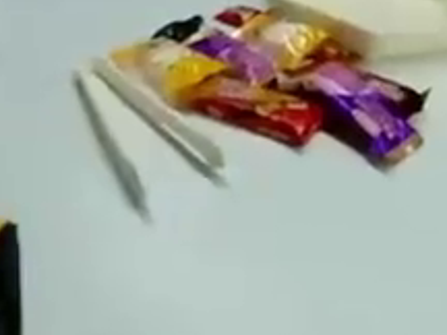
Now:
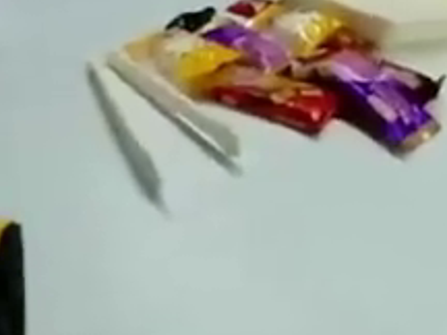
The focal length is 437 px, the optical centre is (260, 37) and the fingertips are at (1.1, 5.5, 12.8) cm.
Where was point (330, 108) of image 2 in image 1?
[314, 121]
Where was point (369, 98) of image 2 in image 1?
[353, 111]
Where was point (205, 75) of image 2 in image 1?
[191, 86]
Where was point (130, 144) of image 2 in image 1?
[116, 154]
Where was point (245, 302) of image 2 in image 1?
[228, 312]
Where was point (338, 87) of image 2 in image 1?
[323, 101]
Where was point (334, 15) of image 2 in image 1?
[320, 26]
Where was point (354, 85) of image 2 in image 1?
[339, 99]
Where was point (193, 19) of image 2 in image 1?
[181, 28]
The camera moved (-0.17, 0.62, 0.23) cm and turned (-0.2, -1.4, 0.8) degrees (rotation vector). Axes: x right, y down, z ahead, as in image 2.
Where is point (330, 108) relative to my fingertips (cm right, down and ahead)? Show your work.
Same point in image 1: (314, 121)
Lens distortion: small
Corrected for the turn = (314, 121) rotated by (0.2, 1.4, -0.8) degrees = (326, 119)
Shift in y = 119 − 108 = 11 px
Pixels from centre = 119 − 37 = 82 px
Depth = (focal length × move down − pixels from centre × move ahead) ÷ shift = (437 × 0.62 − 82 × 0.23) ÷ 11 = (270.94 − 18.86) ÷ 11 = 252.08 ÷ 11 = 22.9 cm
Right of the camera = (x − centre x) × depth ÷ focal length = (330 − 260) × 22.9 ÷ 437 = 3.7 cm
Down from the camera = (y − centre y) × depth ÷ focal length = (108 − 37) × 22.9 ÷ 437 = 3.7 cm
From the fingertips = (right, down, depth) − fingertips = (3.7, 3.7, 22.9) − (1.1, 5.5, 12.8) = (2.6, -1.8, 10.1) cm
Between the fingers? no
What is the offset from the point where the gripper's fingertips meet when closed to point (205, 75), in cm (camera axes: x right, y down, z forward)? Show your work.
Same point in image 1: (191, 86)
Lens distortion: small
Corrected for the turn = (191, 86) rotated by (0.2, 1.4, -0.8) degrees = (203, 85)
Shift in y = 85 − 75 = 10 px
Pixels from centre = 85 − 37 = 48 px
Depth = (focal length × move down − pixels from centre × move ahead) ÷ shift = (437 × 0.62 − 48 × 0.23) ÷ 10 = (270.94 − 11.04) ÷ 10 = 259.9 ÷ 10 = 26.0 cm
Right of the camera = (x − centre x) × depth ÷ focal length = (205 − 260) × 26.0 ÷ 437 = -3.3 cm
Down from the camera = (y − centre y) × depth ÷ focal length = (75 − 37) × 26.0 ÷ 437 = 2.3 cm
From the fingertips = (right, down, depth) − fingertips = (-3.3, 2.3, 26.0) − (1.1, 5.5, 12.8) = (-4.4, -3.2, 13.2) cm
Between the fingers? no
